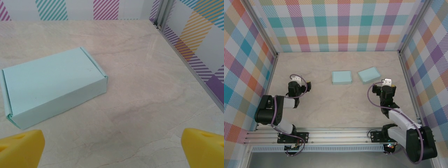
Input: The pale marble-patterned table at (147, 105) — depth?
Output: 0.253 m
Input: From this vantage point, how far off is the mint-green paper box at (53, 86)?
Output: 0.212 m
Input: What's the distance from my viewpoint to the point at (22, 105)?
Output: 0.187 m
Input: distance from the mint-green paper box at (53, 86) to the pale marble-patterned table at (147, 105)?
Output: 0.166 m
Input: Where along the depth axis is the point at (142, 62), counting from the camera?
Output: 0.335 m
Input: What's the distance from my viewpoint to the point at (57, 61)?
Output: 0.250 m
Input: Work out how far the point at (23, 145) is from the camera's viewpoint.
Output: 0.074 m
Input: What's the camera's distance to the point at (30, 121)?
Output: 0.201 m
